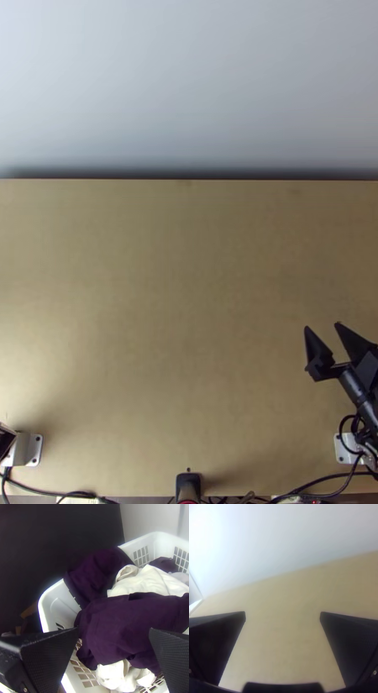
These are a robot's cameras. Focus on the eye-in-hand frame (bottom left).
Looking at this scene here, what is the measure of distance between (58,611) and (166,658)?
37.3 centimetres

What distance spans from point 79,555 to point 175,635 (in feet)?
3.048

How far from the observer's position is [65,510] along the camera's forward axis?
616 mm

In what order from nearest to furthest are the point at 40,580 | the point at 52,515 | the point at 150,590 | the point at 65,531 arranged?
the point at 150,590, the point at 52,515, the point at 65,531, the point at 40,580

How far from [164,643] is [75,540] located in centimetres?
88.3

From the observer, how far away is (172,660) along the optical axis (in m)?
0.061

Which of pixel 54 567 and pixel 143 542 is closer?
pixel 143 542

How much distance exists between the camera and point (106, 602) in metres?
0.320

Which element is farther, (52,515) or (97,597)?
(52,515)

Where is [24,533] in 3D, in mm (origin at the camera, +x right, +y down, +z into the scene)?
(-450, -390, 575)

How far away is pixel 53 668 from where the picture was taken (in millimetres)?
67

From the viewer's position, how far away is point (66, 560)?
87.4 cm

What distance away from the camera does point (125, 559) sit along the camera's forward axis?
0.398m

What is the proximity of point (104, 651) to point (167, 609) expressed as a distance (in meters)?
0.139

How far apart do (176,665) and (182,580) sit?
0.424 m

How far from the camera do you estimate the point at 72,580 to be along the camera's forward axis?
1.231 feet

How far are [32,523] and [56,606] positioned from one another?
0.575 metres

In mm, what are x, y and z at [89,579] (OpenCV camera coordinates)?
(-15, -58, 374)

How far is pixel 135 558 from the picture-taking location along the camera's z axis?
43.9 cm

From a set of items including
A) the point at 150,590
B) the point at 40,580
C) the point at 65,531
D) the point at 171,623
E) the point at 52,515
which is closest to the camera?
the point at 171,623

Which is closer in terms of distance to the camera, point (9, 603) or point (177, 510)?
point (177, 510)

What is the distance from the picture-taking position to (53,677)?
0.065m

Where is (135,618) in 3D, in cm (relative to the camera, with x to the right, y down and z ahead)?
(6.9, 3.3, 19.3)
